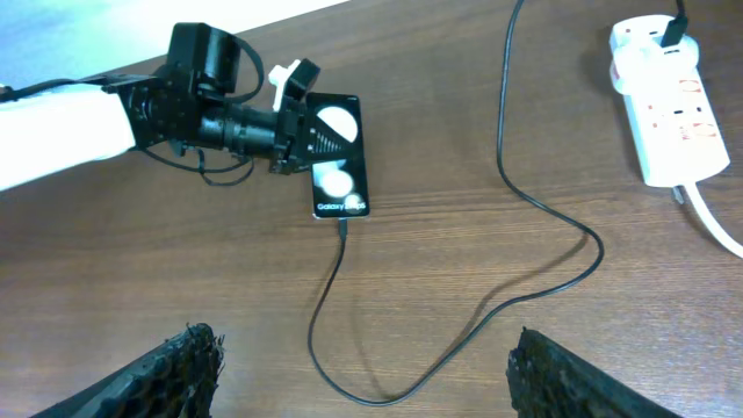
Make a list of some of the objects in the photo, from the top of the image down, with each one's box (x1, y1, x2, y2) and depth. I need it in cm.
1. black charging cable: [661, 0, 688, 48]; 36.5 cm
2. white power strip: [609, 15, 743, 258]; 37.6 cm

